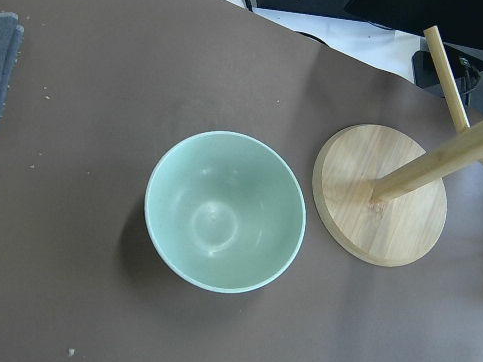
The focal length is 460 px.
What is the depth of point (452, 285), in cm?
46.8
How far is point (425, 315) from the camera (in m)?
0.45
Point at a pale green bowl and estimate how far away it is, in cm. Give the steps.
Position in the image: (226, 206)
Edges: (225, 131), (225, 292)
Apparent size = 292 − 131 = 161 px
Actual size ≈ 13.3 cm
Distance = focal length × actual size ÷ apparent size = 460 × 13.3 ÷ 161 = 38.0 cm
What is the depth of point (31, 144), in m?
0.41
